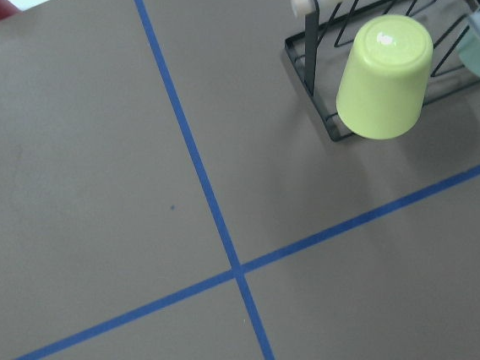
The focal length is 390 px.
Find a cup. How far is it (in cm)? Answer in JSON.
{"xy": [379, 98], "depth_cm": 30.3}
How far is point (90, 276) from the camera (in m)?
0.435
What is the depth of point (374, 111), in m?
0.317
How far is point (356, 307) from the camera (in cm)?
41.2
